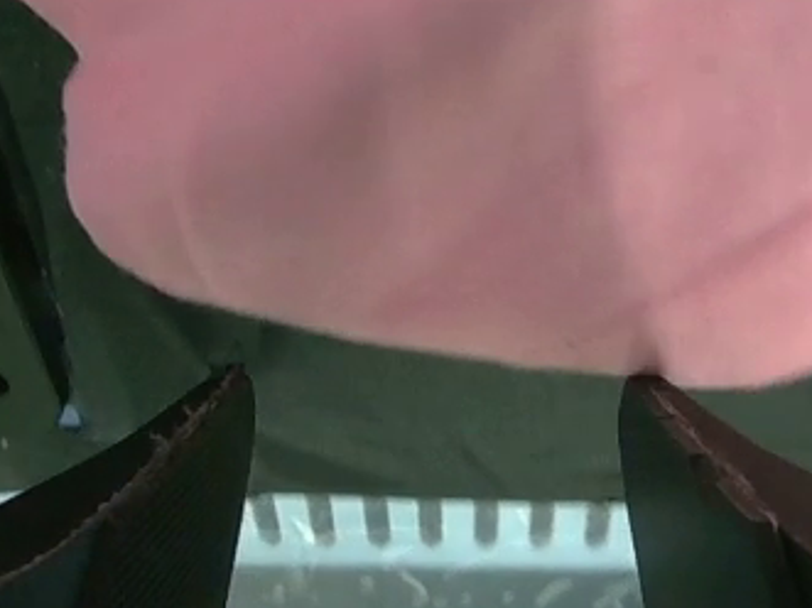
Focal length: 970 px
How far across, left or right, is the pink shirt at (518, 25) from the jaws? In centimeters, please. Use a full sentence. The sideways correction needed to align the end effector with the pink shirt at (518, 25) is 1.1 centimeters to the right.
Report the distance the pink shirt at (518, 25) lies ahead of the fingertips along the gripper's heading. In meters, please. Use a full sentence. The fingertips would draw level with the pink shirt at (518, 25) after a forward move of 0.022 meters.
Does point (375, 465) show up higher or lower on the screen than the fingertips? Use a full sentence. Point (375, 465) is lower in the picture.
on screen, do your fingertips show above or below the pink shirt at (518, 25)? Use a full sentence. The fingertips appear below the pink shirt at (518, 25) in the image.
